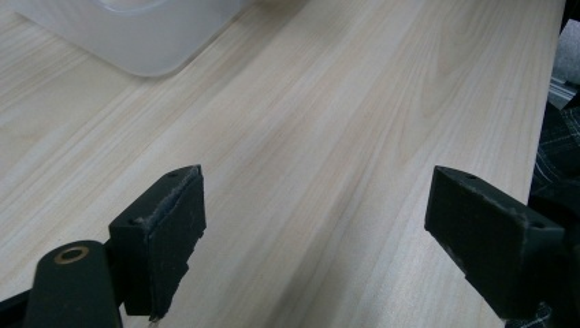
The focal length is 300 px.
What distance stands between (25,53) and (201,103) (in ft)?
0.37

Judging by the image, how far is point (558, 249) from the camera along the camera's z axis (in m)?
0.06

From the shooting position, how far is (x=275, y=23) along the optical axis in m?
0.21

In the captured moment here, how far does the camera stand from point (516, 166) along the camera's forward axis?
17.2 centimetres

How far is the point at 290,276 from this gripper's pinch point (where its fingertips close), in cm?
4.8

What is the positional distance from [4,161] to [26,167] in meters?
0.01

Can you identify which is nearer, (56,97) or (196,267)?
(196,267)

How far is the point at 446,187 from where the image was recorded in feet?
0.28

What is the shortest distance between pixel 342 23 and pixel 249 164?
0.445 ft

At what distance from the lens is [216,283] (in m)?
0.13

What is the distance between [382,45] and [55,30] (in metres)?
0.21

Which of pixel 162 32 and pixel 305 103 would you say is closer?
pixel 162 32

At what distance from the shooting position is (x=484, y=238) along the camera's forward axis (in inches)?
2.88

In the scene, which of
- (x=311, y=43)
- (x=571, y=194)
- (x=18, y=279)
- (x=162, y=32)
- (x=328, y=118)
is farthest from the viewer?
(x=571, y=194)

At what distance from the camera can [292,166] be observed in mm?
159

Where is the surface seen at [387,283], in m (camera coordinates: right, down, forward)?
(0.044, 0.054, 0.135)

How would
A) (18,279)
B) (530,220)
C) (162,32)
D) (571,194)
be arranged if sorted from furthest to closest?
(571,194)
(162,32)
(18,279)
(530,220)

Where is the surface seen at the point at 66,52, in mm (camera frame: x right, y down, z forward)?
(-138, -69, 182)

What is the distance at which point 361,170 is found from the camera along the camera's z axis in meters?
0.16

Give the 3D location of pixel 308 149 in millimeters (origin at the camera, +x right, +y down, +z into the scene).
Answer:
(10, -8, 165)

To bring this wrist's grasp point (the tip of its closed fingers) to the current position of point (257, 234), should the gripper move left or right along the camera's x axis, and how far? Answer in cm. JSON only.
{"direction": "left", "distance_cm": 2.5}

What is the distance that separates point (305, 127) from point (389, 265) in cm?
8.5

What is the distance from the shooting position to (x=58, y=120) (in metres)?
0.16

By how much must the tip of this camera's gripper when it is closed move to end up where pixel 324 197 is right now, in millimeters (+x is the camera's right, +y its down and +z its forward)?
(8, 10, 39)

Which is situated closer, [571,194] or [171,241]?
[171,241]

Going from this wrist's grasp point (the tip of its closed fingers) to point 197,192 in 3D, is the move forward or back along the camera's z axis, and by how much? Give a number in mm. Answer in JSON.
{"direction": "back", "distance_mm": 33}

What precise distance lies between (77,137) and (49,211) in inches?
1.61
